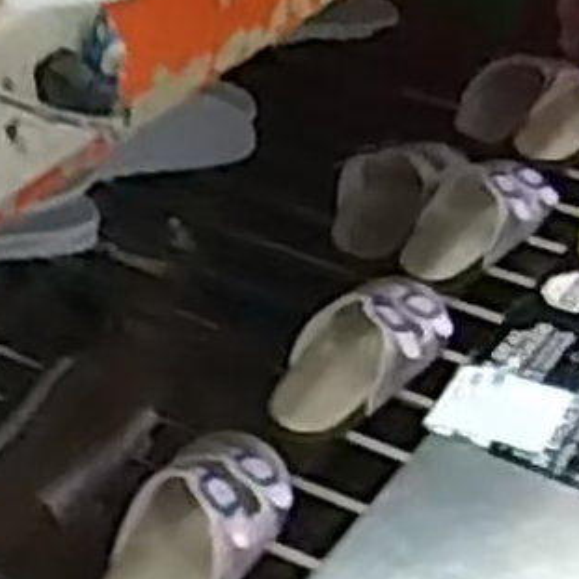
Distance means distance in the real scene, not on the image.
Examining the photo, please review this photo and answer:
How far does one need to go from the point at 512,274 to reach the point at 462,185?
94 mm

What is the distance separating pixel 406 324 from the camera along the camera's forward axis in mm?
1151

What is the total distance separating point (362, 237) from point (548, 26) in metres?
0.482

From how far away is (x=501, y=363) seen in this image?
1103 mm

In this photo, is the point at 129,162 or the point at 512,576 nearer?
the point at 512,576

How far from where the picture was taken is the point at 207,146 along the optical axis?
58.07 inches

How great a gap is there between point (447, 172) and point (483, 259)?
9.8 centimetres

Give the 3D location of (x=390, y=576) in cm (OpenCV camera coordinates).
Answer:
(6.6, 18.8, 92.4)

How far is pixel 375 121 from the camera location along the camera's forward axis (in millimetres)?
1816

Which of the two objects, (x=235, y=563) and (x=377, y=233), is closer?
(x=235, y=563)

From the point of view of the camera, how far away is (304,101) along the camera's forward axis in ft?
5.997

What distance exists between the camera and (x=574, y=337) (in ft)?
3.674

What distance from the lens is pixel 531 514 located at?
0.965 metres

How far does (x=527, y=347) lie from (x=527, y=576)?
0.830 ft

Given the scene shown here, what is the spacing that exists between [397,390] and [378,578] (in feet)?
0.772

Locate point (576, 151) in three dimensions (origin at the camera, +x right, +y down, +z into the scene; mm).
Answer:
(289, -139, 1439)

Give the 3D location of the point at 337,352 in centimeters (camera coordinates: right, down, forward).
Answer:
(4.0, 5.3, 118.5)

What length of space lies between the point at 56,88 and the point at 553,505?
548 millimetres

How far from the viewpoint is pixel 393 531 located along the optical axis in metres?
0.961

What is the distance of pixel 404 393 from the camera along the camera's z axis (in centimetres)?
112.5
